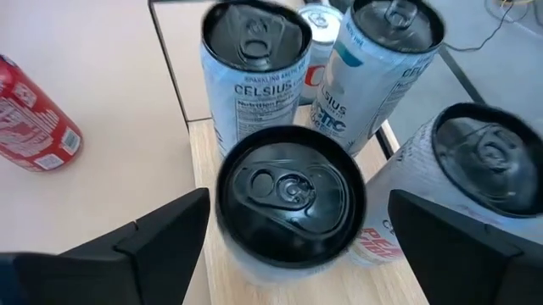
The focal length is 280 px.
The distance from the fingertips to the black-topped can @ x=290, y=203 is 0.5 in.
